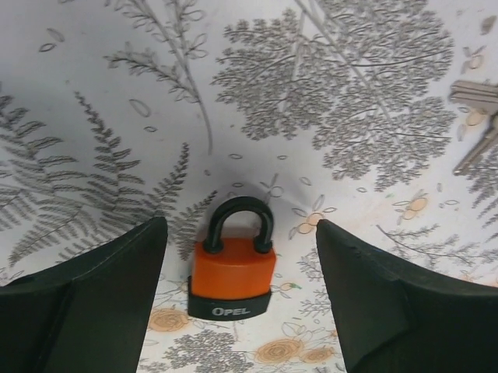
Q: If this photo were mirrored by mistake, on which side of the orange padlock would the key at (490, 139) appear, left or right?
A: left
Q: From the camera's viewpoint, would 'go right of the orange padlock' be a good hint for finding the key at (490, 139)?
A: yes
